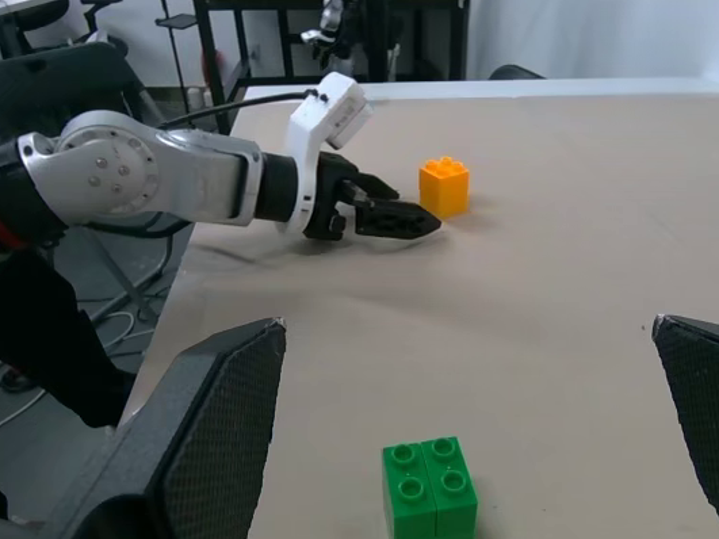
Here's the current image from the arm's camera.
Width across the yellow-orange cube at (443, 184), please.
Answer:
4.2 centimeters, roughly.
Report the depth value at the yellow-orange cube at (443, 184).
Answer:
About 44.1 centimeters from the camera.
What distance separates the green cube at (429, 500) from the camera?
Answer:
18.9 centimeters.
